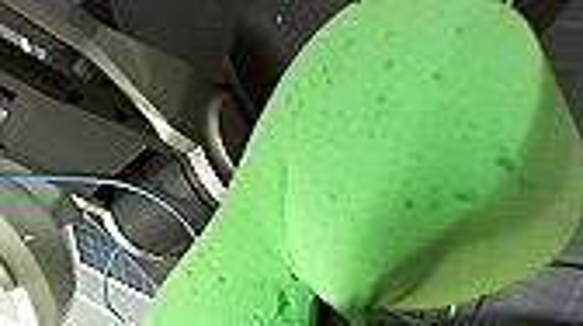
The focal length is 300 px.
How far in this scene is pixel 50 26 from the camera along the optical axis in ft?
0.654

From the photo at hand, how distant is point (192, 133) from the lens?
0.222m

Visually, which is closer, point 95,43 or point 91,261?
point 95,43

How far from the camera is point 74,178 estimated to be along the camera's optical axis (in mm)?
249

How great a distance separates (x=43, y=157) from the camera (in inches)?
9.33

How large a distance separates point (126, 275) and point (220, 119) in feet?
3.453

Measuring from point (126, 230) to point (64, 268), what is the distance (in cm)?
33.5

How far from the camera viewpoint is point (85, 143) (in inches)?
8.92

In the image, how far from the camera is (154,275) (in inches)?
17.14

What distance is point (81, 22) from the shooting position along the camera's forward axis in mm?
211

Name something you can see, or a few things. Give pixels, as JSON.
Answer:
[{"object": "bent bright green sponge", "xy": [390, 157]}]

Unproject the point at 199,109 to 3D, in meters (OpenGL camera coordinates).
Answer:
(-0.064, 0.043, -0.233)

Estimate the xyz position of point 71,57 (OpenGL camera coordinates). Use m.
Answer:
(-0.150, 0.077, -0.212)

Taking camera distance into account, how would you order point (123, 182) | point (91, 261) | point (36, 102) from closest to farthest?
point (36, 102) → point (123, 182) → point (91, 261)

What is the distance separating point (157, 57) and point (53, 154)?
11.1cm

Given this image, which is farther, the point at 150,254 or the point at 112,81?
the point at 150,254

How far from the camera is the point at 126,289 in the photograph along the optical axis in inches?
41.89

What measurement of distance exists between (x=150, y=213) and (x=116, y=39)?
142 mm
